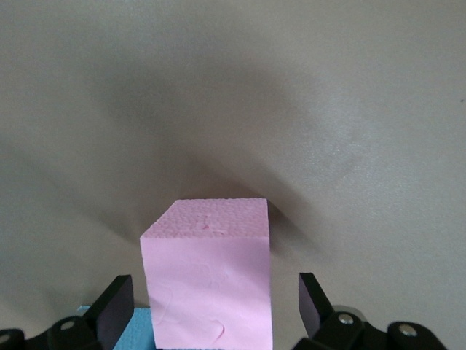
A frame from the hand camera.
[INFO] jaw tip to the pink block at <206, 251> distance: 4 cm
